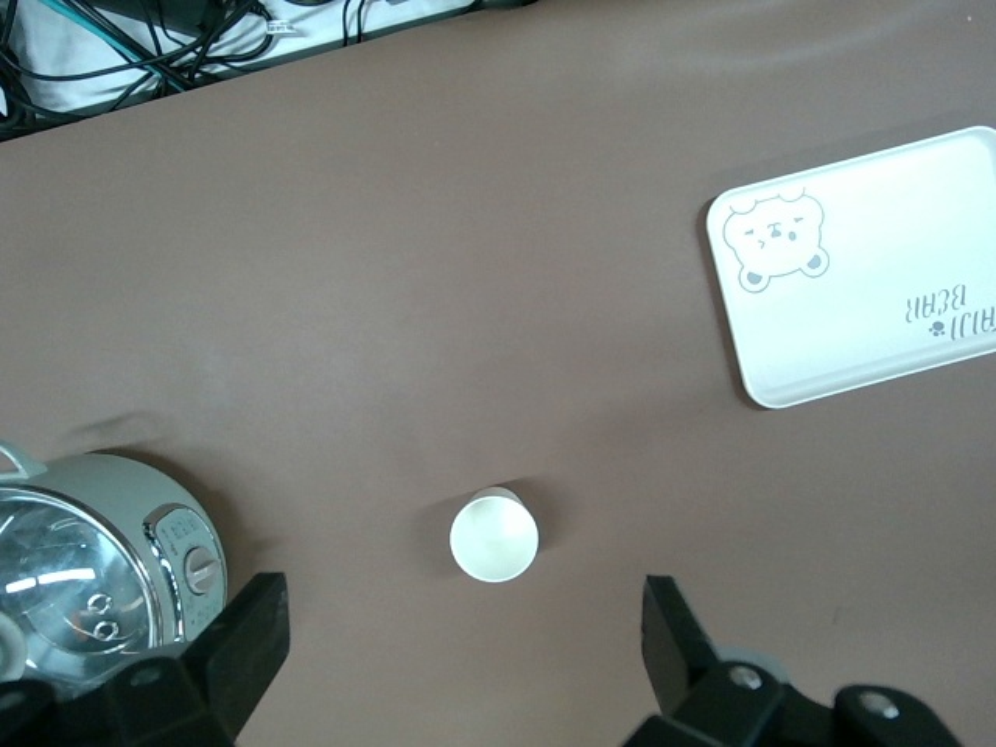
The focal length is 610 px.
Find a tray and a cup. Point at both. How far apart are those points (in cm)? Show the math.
Tray: at (856, 265), depth ≈ 60.0 cm
Cup: at (492, 533), depth ≈ 52.9 cm
Offset in the image plane ≈ 44.1 cm
Depth offset = 60.0 - 52.9 = 7.1 cm
Total distance = √(offset in the image plane² + depth offset²) = √(44.1² + 7.1²) = 44.7 cm
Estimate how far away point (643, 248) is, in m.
0.60
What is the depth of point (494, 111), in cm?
59.3
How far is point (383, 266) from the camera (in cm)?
60.0
